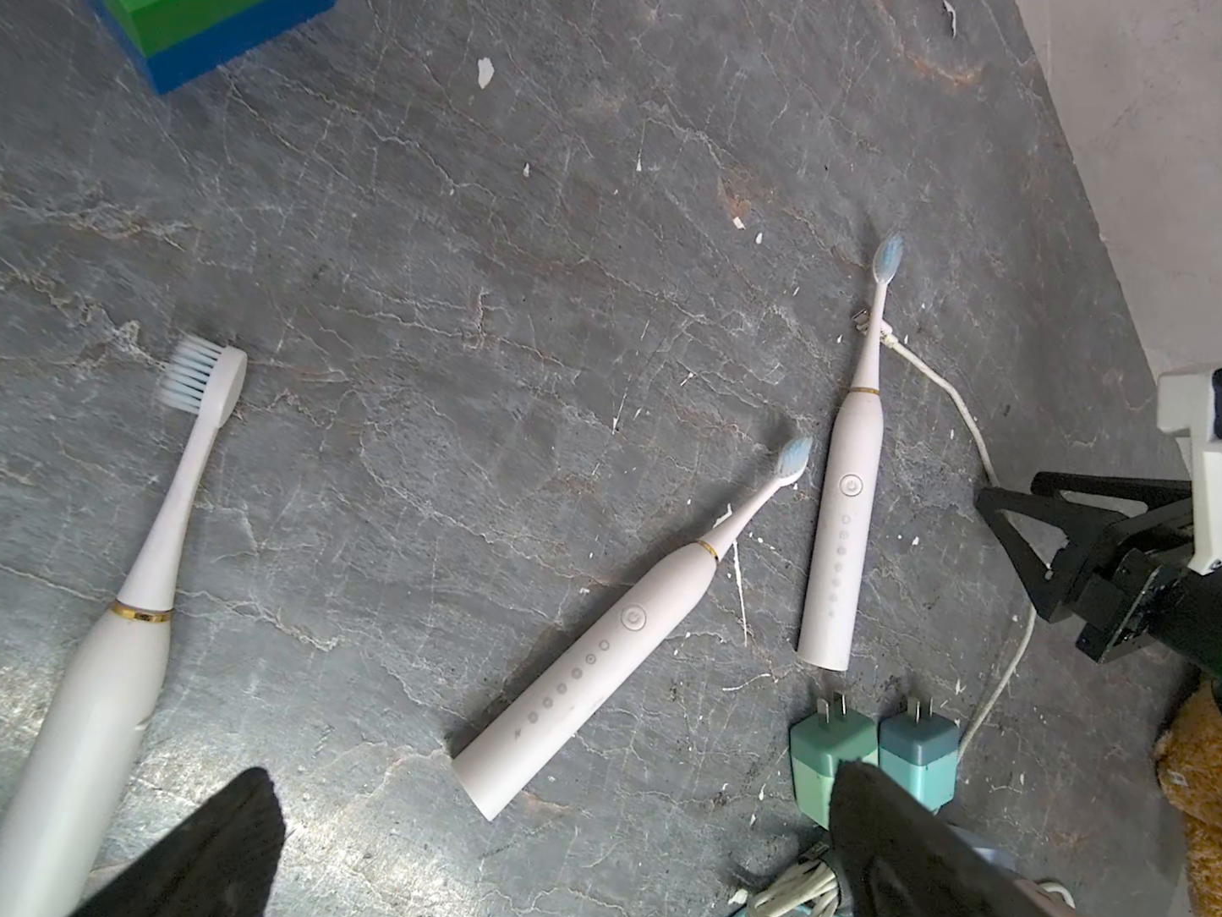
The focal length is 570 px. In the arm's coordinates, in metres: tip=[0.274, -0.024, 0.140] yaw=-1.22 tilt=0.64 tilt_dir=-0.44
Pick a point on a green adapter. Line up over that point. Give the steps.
Green adapter: pixel (829, 738)
Spot straight below the gripper: (395, 620)
Error right in the picture ≈ 0.217 m
Error up in the picture ≈ -0.080 m
Picture right, in the arm's axes = (cos(yaw), sin(yaw)) = (cos(-1.22), sin(-1.22)) = (0.344, -0.939)
Picture up, in the arm's axes = (-sin(yaw), cos(yaw)) = (0.939, 0.344)
Move = error right · picture right + error up · picture up = 0.217 · (0.344, -0.939) + (-0.080) · (0.939, 0.344) = (0.000, -0.231) m
New position = tip + move = (0.274, -0.024) + (0.000, -0.231) = (0.274, -0.255) m
Length of the move = √(0.000² + (-0.231)²) = 0.231 m
Lined up to begin with (within 0.02 m)? 0.231 ≥ 0.02, so no
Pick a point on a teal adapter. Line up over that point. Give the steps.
Teal adapter: pixel (919, 738)
Spot straight below the gripper: (395, 620)
Error right in the picture ≈ 0.290 m
Error up in the picture ≈ -0.094 m
Picture right, in the arm's axes = (cos(yaw), sin(yaw)) = (cos(-1.22), sin(-1.22)) = (0.344, -0.939)
Picture up, in the arm's axes = (-sin(yaw), cos(yaw)) = (0.939, 0.344)
Move = error right · picture right + error up · picture up = 0.290 · (0.344, -0.939) + (-0.094) · (0.939, 0.344) = (0.011, -0.305) m
New position = tip + move = (0.274, -0.024) + (0.011, -0.305) = (0.285, -0.329) m
Length of the move = √(0.011² + (-0.305)²) = 0.305 m
Lined up to begin with (within 0.02 m)? 0.305 ≥ 0.02, so no
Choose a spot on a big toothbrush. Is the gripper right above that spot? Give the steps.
Big toothbrush: pixel (857, 431)
Spot straight below the gripper: (395, 620)
Error right in the picture ≈ 0.230 m
Error up in the picture ≈ 0.069 m
Picture right, in the arm's axes = (cos(yaw), sin(yaw)) = (cos(-1.22), sin(-1.22)) = (0.344, -0.939)
Picture up, in the arm's axes = (-sin(yaw), cos(yaw)) = (0.939, 0.344)
Move = error right · picture right + error up · picture up = 0.230 · (0.344, -0.939) + 0.069 · (0.939, 0.344) = (0.144, -0.192) m
New position = tip + move = (0.274, -0.024) + (0.144, -0.192) = (0.418, -0.216) m
Length of the move = √(0.144² + (-0.192)²) = 0.240 m
Lined up (within 0.02 m)? 0.240 ≥ 0.02, so no
